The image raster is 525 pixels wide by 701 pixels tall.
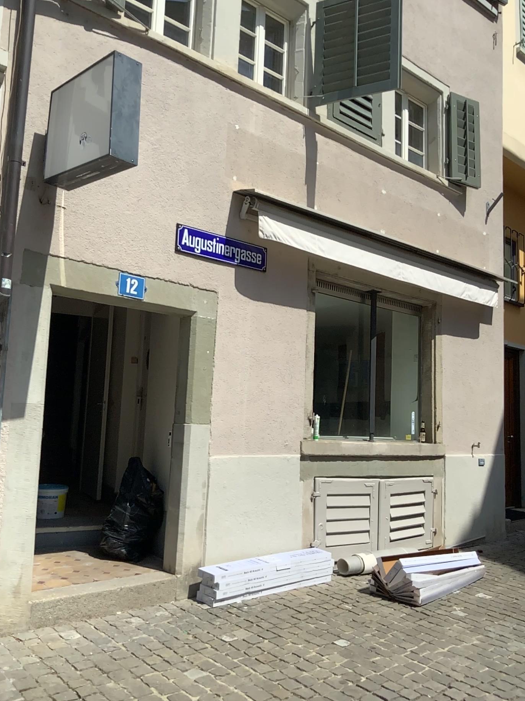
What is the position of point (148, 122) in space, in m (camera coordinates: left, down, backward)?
(0.82, -1.64, -4.40)

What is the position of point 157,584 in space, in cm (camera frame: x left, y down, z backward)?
(76, 168, -439)

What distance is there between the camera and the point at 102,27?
4214 millimetres

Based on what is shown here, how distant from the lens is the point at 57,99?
368cm

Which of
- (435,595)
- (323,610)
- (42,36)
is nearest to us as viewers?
(42,36)

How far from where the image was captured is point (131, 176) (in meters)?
4.30

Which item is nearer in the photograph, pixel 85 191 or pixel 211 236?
pixel 85 191

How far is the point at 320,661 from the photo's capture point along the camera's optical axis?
3427 millimetres

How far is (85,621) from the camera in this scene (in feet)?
12.5

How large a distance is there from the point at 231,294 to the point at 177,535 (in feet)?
6.24

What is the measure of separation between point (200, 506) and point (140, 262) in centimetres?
185

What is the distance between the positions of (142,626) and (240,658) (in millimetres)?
728

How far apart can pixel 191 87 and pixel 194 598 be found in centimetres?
381

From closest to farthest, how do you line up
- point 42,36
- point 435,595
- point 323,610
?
point 42,36 → point 323,610 → point 435,595

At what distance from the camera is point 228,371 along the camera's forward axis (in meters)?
4.82

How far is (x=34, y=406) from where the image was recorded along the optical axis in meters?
3.70

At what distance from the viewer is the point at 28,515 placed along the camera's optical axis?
3647 mm

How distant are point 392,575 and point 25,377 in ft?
9.81

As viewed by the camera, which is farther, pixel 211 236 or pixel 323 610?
pixel 211 236

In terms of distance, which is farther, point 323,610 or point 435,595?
point 435,595

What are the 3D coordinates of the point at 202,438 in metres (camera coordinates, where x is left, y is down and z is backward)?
(0.45, 0.66, -4.61)

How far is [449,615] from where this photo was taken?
14.2 ft

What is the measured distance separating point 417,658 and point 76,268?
10.5 feet
